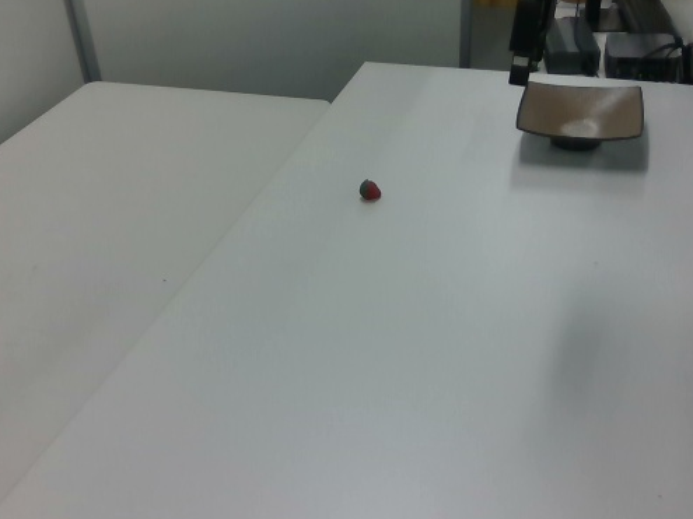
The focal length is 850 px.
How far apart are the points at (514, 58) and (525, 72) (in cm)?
2.1
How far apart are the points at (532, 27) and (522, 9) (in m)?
0.022
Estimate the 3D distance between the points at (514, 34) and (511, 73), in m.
0.057
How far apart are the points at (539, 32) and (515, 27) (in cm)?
3.8
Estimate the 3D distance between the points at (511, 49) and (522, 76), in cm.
4.1
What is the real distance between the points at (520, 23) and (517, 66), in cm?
5.5
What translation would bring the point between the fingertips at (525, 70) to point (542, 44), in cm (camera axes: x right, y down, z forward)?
2.5, -3.8, 1.8
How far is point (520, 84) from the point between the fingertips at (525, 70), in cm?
5.0
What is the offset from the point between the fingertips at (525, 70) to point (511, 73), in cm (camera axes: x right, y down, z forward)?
-2.7, 1.4, -4.2
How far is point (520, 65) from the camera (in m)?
0.976
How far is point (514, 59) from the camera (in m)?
0.982
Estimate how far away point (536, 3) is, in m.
0.923
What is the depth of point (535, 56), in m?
1.064
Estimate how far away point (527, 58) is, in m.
0.968
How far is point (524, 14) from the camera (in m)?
0.932
